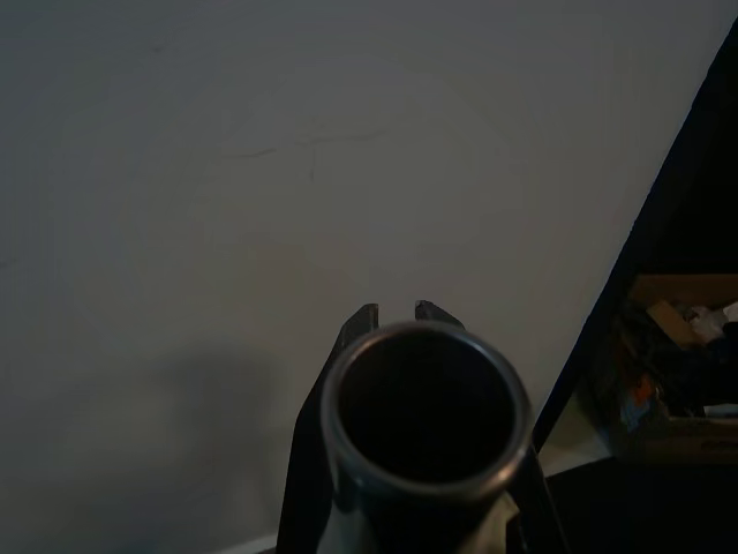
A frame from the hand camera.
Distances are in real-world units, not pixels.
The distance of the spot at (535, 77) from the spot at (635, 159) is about 0.118 meters.
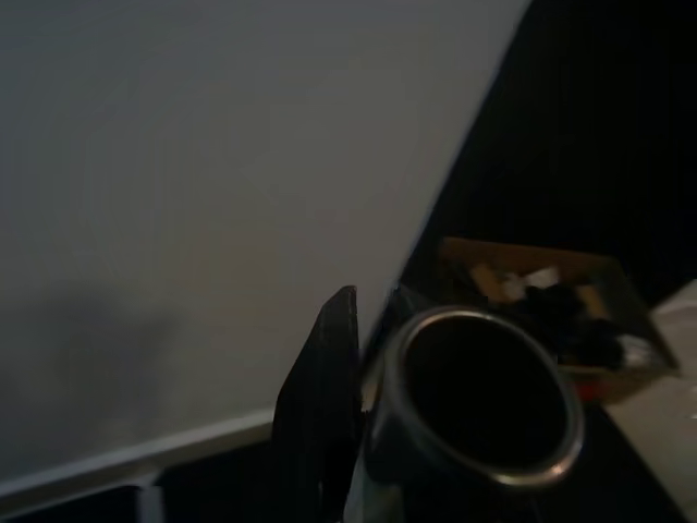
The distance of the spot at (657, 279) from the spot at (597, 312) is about 0.168 meters.
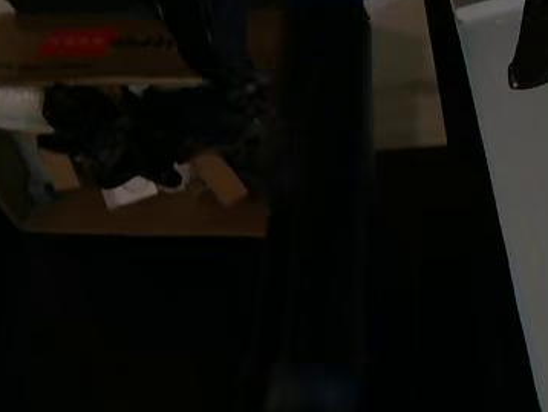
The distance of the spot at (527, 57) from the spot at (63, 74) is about 0.718 meters.
